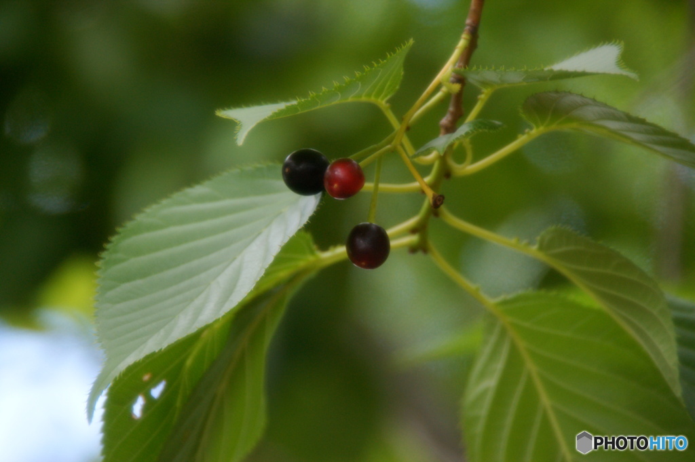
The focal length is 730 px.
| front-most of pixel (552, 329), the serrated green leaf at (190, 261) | the serrated green leaf at (190, 261) |
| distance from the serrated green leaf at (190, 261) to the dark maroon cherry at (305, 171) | 33 mm |
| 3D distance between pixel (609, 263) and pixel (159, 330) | 106 mm |
